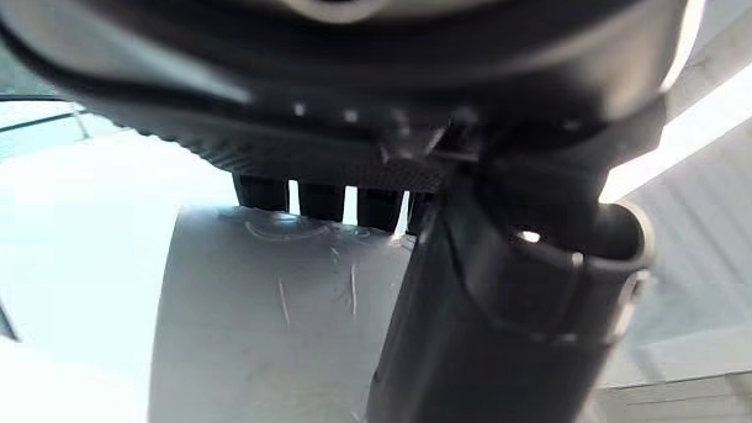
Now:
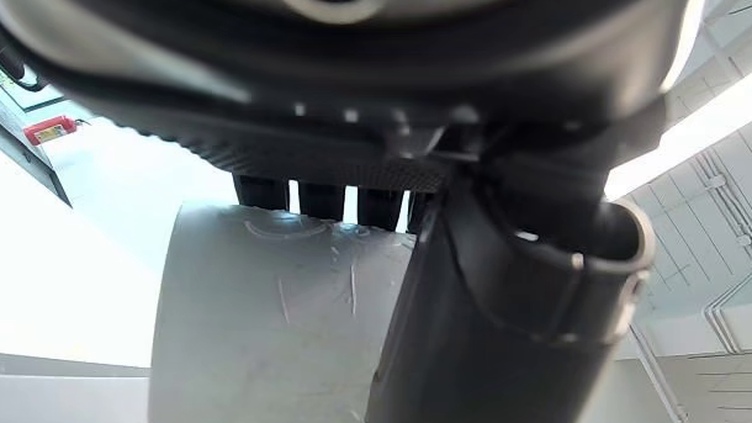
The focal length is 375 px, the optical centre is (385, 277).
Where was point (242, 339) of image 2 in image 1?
moved
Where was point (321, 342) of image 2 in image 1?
moved
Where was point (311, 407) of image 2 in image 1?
moved
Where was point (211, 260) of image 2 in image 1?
moved
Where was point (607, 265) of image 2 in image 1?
on the gripper
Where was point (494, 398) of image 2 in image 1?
on the gripper
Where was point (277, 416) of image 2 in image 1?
moved
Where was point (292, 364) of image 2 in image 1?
moved
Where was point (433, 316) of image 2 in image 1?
on the gripper
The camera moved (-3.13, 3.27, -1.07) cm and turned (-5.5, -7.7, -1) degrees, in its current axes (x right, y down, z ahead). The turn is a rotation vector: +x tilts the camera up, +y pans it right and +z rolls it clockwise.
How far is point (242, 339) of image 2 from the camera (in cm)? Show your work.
Same point in image 1: it moved, so can't triangulate
Depth by eye ≈ 7.8 cm
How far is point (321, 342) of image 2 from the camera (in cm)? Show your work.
Same point in image 1: it moved, so can't triangulate
Depth by eye ≈ 8.1 cm
